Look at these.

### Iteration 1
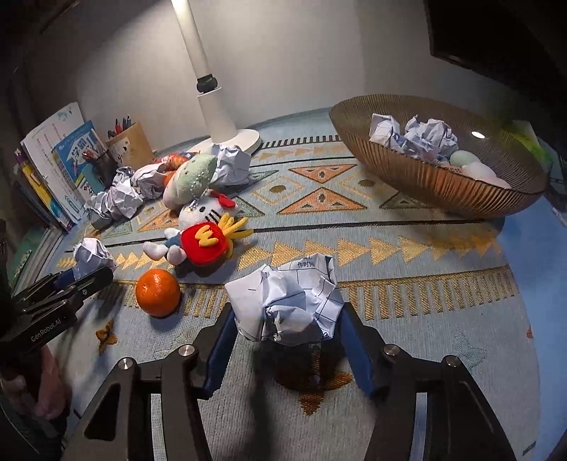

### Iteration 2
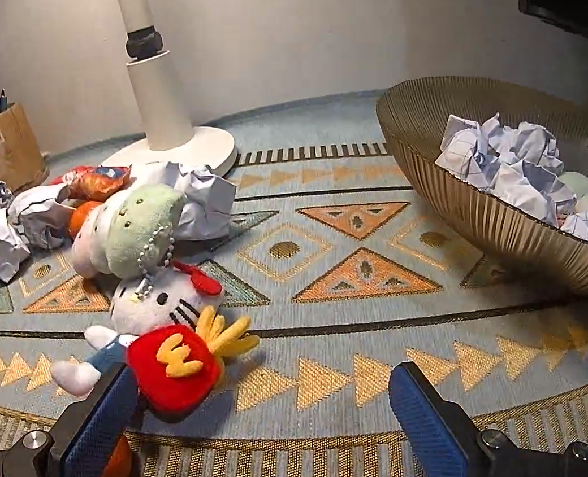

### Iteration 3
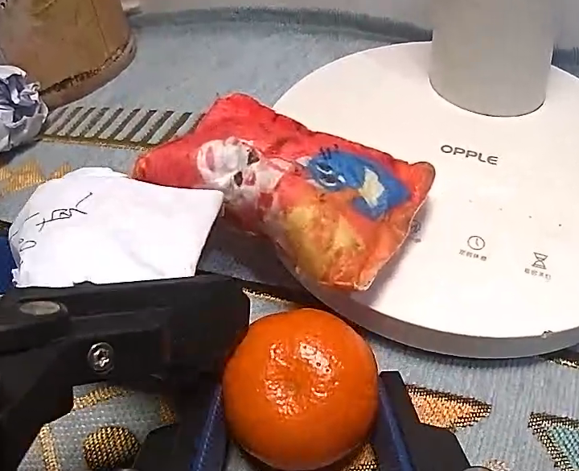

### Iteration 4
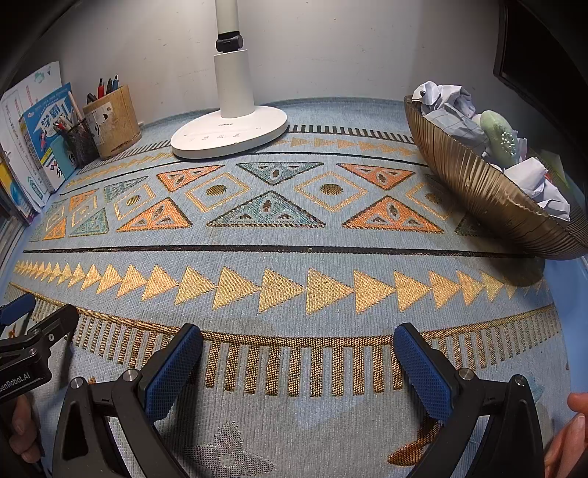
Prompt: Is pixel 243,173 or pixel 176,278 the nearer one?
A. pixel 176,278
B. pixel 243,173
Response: A

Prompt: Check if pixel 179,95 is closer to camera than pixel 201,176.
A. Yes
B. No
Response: B

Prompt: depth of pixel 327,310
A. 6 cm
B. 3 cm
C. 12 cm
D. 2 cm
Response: C

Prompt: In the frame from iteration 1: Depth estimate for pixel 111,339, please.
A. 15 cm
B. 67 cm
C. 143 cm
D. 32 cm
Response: A

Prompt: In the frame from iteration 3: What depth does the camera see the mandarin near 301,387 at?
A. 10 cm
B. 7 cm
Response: A

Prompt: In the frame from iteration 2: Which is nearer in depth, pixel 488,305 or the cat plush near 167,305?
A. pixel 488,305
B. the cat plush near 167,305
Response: B

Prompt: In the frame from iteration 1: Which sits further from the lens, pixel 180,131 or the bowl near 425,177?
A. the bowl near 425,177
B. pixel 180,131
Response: B

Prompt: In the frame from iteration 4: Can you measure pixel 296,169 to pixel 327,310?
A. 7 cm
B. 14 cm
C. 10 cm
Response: B

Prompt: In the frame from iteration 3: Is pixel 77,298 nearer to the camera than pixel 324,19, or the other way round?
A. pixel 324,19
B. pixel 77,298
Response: B

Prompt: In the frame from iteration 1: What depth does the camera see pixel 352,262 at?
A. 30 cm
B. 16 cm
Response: B

